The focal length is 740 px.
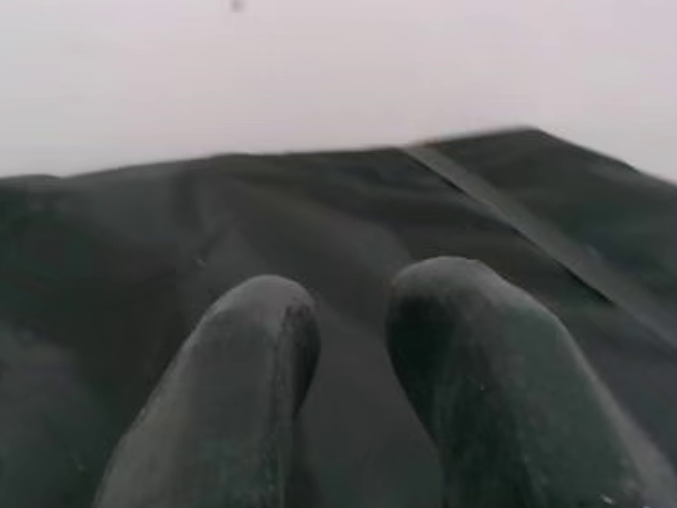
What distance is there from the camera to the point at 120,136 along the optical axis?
14.95 inches

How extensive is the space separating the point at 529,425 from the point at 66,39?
347 millimetres

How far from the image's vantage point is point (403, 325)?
3.80 inches

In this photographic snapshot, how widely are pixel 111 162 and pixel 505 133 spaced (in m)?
0.225

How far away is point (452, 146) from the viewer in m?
0.424

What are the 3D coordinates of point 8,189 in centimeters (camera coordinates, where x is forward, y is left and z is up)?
(36.0, 16.7, 3.2)

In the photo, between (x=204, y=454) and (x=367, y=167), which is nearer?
(x=204, y=454)

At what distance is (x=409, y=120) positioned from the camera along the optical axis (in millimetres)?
421

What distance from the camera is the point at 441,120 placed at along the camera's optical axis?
0.425 metres

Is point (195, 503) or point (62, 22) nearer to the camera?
point (195, 503)

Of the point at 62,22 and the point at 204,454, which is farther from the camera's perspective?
the point at 62,22

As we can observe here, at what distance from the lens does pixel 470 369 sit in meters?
0.075

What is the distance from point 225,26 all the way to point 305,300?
310 mm

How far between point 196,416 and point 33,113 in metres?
0.341

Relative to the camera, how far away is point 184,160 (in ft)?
1.299

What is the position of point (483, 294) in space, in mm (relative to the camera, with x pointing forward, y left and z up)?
(81, -16, -4)

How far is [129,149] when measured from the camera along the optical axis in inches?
15.13

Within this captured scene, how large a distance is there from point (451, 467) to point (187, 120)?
33.5 centimetres

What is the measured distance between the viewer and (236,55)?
376mm

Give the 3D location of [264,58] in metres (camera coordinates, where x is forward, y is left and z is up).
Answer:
(0.381, 0.039, 0.103)

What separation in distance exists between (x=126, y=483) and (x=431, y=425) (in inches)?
1.50
